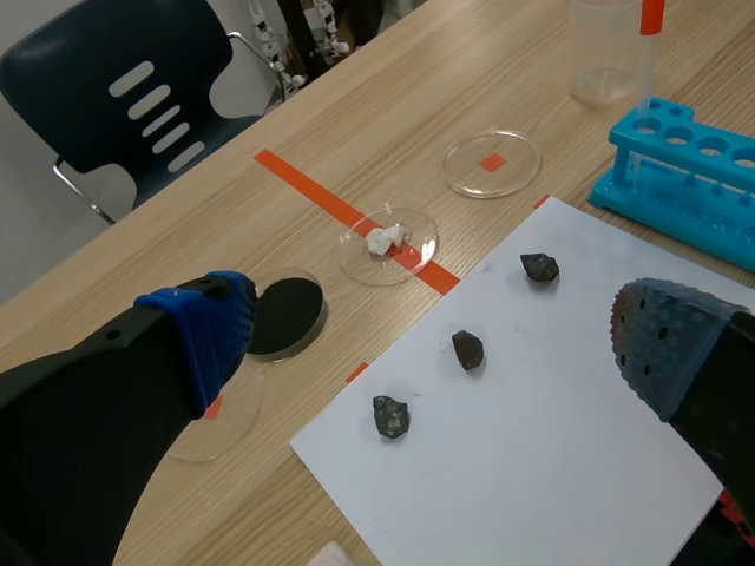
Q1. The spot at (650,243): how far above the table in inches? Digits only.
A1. 0.0

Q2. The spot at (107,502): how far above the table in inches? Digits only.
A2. 9.4

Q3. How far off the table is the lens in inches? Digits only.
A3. 11.9

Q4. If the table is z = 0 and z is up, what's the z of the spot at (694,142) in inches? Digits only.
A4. 2.9

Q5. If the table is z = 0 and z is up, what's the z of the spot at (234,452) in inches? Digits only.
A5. 0.0

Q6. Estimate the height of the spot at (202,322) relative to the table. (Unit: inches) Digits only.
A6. 9.2

